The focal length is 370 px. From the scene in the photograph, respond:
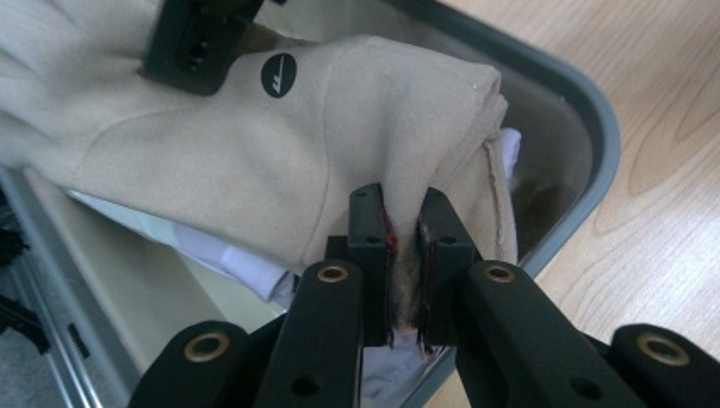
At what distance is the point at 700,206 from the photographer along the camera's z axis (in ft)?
0.588

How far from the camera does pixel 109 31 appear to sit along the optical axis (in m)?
0.100

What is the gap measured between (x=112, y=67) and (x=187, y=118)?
0.025m

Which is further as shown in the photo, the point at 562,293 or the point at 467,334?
the point at 562,293

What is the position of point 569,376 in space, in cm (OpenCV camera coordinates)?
(2.7, 2.2, 4.8)

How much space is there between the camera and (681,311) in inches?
6.60

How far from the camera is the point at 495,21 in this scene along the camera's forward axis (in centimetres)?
24.4

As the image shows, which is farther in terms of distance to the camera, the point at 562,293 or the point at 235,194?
the point at 562,293

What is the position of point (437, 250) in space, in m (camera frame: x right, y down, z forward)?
(0.016, 0.009, 0.075)

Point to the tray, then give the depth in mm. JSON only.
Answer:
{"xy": [586, 160], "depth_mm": 126}

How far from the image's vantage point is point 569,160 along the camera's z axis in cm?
13.9

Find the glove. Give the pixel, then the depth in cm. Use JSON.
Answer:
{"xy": [281, 160], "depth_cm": 11.6}

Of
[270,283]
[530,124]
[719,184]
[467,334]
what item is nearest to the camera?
[467,334]

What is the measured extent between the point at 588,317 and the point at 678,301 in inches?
1.54

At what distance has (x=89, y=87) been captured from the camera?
11.4 centimetres

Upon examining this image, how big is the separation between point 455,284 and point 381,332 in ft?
0.064

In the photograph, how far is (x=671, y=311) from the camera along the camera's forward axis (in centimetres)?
16.9

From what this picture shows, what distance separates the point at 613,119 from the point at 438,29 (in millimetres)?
78

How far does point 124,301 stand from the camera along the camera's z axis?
0.554 feet
